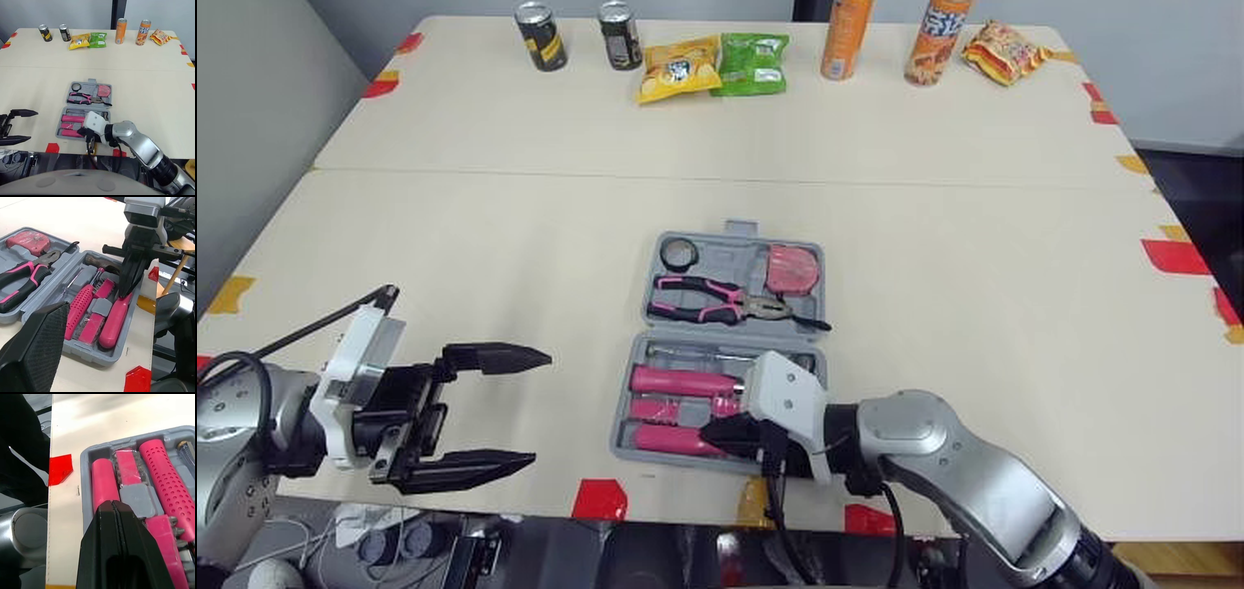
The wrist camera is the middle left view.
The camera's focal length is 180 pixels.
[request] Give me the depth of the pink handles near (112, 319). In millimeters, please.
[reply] roughly 237 mm
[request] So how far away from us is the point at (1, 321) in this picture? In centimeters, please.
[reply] roughly 21.8 cm
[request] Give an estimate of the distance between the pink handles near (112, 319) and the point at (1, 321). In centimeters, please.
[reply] roughly 12.9 cm
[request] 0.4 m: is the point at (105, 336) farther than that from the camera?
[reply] no
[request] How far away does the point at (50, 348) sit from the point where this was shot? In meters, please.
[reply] roughly 0.077 m
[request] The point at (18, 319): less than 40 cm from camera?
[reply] yes
